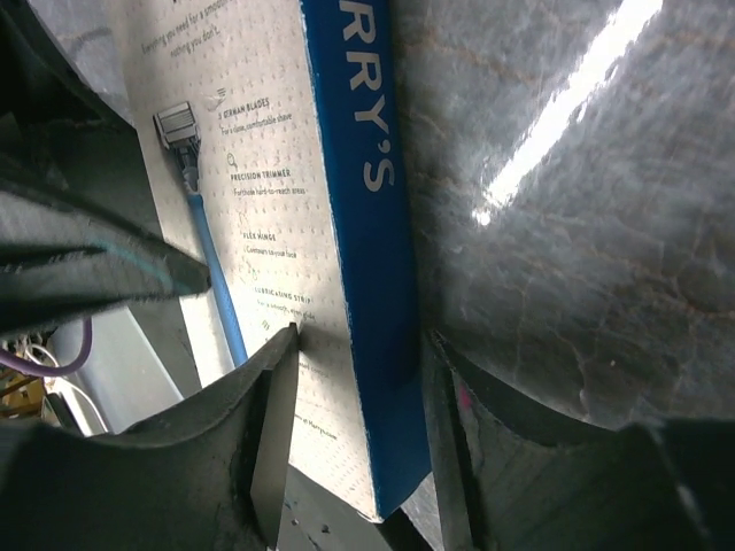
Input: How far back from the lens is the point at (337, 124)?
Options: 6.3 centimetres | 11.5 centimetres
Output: 11.5 centimetres
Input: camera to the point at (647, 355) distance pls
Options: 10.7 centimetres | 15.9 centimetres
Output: 10.7 centimetres
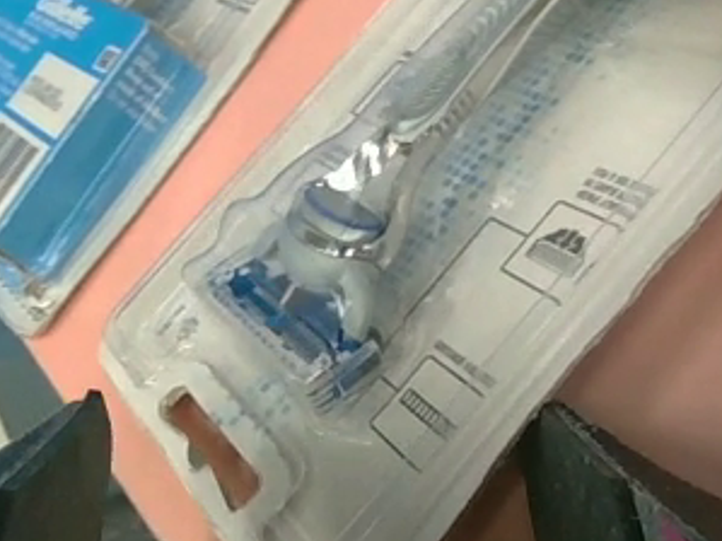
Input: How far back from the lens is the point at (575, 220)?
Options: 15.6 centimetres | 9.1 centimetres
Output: 15.6 centimetres
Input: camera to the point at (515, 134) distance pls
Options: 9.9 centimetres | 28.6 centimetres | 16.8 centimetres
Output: 16.8 centimetres
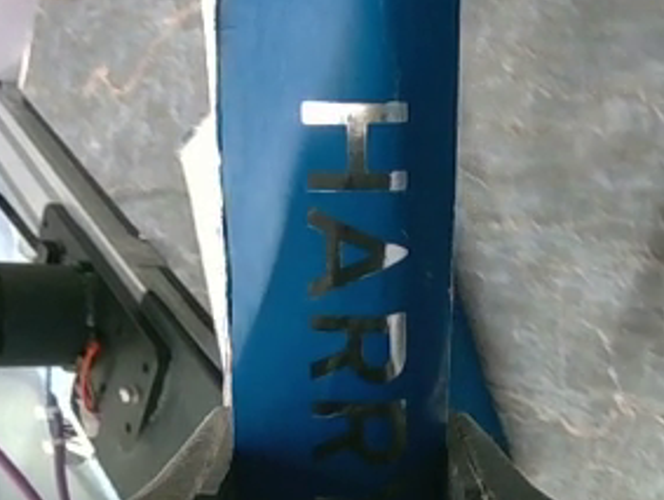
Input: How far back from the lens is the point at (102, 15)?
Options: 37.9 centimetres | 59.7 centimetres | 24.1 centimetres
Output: 59.7 centimetres
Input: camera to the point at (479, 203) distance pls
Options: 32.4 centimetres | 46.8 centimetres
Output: 32.4 centimetres
